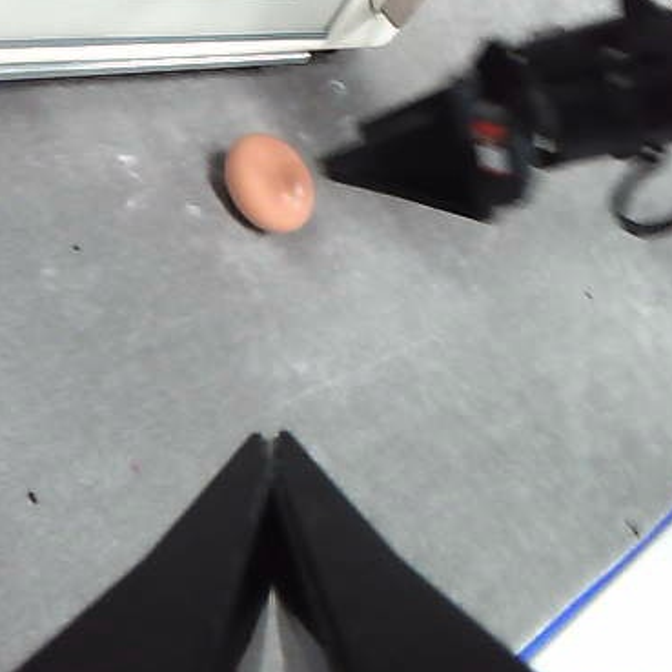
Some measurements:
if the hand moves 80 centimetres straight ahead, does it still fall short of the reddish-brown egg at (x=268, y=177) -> no
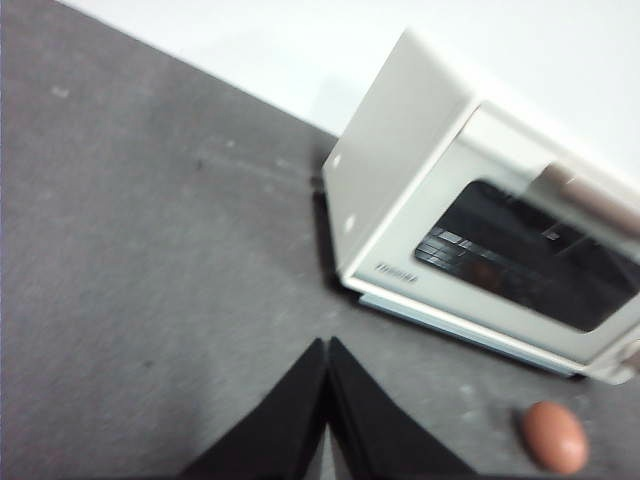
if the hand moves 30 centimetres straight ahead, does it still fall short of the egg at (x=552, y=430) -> no
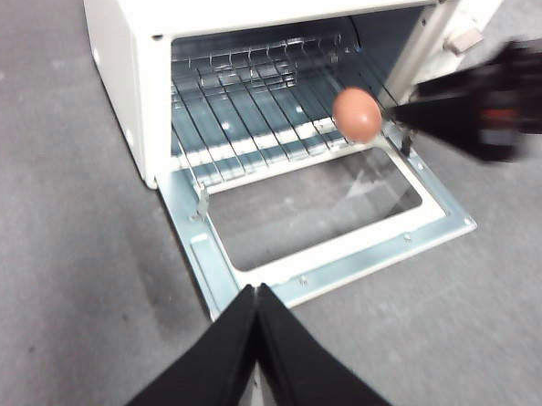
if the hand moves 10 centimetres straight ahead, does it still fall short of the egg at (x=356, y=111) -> yes
